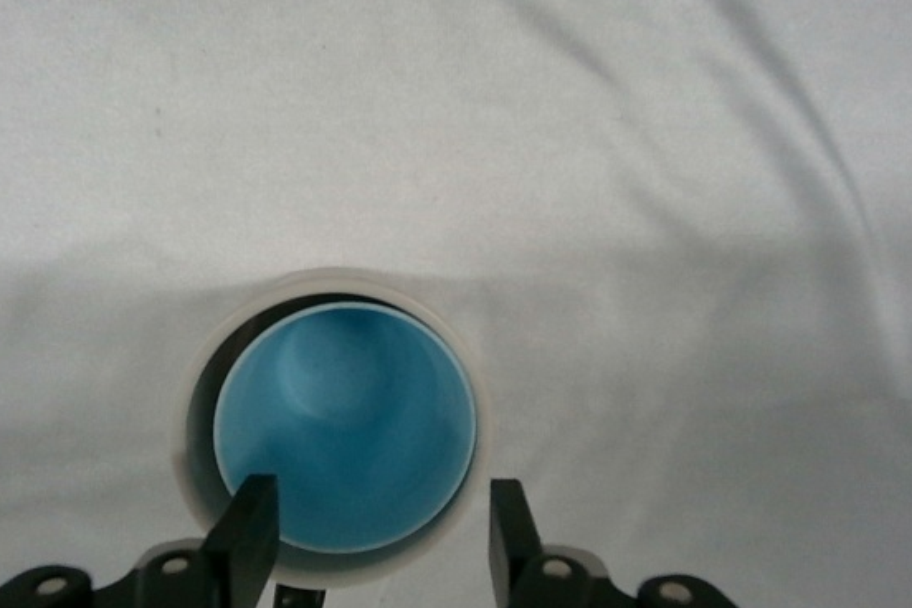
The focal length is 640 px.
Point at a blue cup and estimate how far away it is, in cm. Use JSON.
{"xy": [344, 427], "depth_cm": 25.5}
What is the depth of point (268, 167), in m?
0.258
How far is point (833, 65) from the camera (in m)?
0.284
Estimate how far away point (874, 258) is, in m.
0.297
